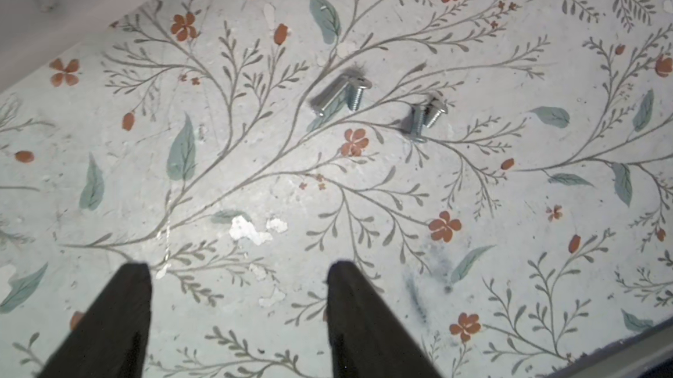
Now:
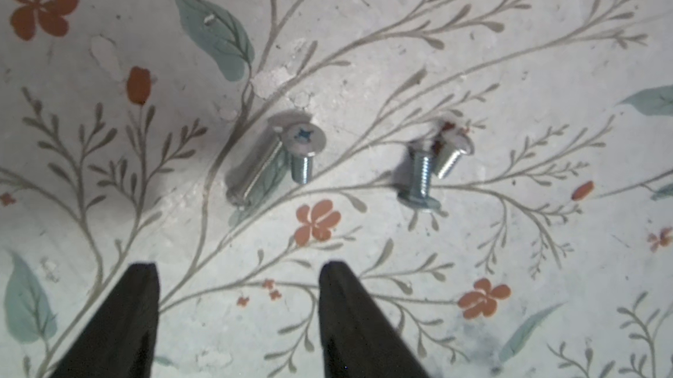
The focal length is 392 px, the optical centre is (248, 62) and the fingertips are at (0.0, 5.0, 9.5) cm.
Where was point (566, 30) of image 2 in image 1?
[501, 60]
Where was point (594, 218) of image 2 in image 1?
[514, 185]
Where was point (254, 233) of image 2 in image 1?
[319, 140]
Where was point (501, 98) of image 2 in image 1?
[464, 90]
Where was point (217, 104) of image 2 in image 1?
[316, 55]
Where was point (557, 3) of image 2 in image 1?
[497, 43]
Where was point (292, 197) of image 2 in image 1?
[344, 122]
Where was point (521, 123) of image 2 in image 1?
[474, 109]
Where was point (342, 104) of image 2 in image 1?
[380, 71]
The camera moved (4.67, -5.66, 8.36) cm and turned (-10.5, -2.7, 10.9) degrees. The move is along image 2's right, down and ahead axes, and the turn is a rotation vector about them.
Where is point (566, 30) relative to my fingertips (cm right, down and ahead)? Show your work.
In image 1: (501, 60)
Lens distortion: small
Without the rotation = (501, 60) rotated by (10.5, 2.7, -10.9) degrees = (524, -67)
Shift in y = -67 - 30 = -97 px
Pixels from centre = -67 - 62 = -129 px
Depth = (focal length * move down - pixels from centre * move ahead) / shift = (392 * (-5.66) - (-129) * 8.36) / (-97) = (-2218.72 - (-1078.44)) / (-97) = -1140.28 / (-97) = 11.8 cm
Right of the camera = (x - centre x) * depth / focal length = (566 - 248) * 11.8 / 392 = 9.6 cm
Down from the camera = (y - centre y) * depth / focal length = (30 - 62) * 11.8 / 392 = -1.0 cm
From the fingertips = (right, down, depth) - fingertips = (9.6, -1.0, 11.8) - (0.0, 5.0, 9.5) = (9.6, -6.0, 2.3) cm
Is that point where the fingertips would close? no
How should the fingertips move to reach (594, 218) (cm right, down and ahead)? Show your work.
In image 1: (514, 185)
Lens distortion: small
Without the rotation = (514, 185) rotated by (10.5, 2.7, -10.9) degrees = (546, 59)
Shift in y = 59 - 218 = -159 px
Pixels from centre = 59 - 62 = -3 px
Depth = (focal length * move down - pixels from centre * move ahead) / shift = (392 * (-5.66) - (-3) * 8.36) / (-159) = (-2218.72 - (-25.08)) / (-159) = -2193.64 / (-159) = 13.8 cm
Right of the camera ~ 12.3 cm
Down from the camera ~ 5.2 cm
From the fingertips = (right, down, depth) - fingertips = (12.3, 5.2, 13.8) - (0.0, 5.0, 9.5) = (12.3, 0.2, 4.3) cm
Is that point where the fingertips would close? no
